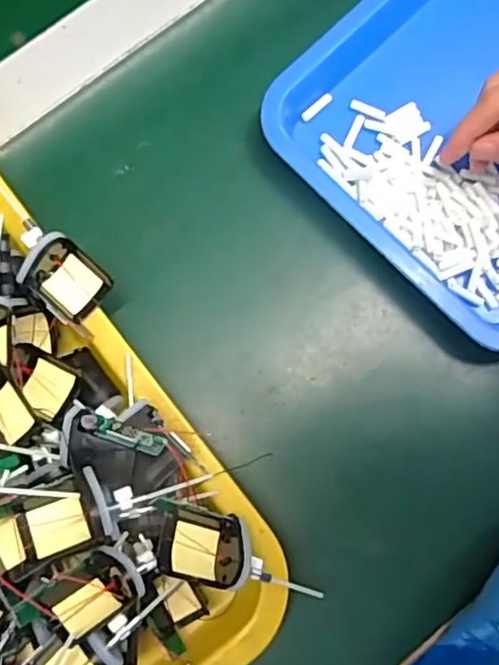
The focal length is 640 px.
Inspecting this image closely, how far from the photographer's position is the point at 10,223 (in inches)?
14.08

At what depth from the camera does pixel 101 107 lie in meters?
0.408

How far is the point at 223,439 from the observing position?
386mm

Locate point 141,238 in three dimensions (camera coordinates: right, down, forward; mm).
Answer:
(-70, -61, 410)

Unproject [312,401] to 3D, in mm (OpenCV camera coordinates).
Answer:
(40, 43, 399)

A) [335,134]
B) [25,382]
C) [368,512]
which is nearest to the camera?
[25,382]

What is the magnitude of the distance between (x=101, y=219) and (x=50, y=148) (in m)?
0.054

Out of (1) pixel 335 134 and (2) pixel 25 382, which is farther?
(1) pixel 335 134

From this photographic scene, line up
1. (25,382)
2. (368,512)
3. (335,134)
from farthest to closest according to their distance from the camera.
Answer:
1. (335,134)
2. (368,512)
3. (25,382)

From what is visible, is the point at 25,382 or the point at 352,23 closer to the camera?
the point at 25,382

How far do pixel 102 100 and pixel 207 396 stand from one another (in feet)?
0.661

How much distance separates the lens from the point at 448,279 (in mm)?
387

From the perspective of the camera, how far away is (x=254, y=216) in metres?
0.410

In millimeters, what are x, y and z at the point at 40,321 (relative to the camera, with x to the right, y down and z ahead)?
(-121, -7, 366)

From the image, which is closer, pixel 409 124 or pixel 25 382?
pixel 25 382

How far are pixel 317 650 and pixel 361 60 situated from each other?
35.8 cm

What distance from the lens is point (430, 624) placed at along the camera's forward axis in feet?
1.164

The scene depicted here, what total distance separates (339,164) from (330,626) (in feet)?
0.895

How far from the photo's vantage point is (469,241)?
38.6 cm

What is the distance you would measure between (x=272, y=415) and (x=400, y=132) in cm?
19.7

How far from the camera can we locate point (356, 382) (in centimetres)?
40.4

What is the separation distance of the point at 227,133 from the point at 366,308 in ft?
0.473

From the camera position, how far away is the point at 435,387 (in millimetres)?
403
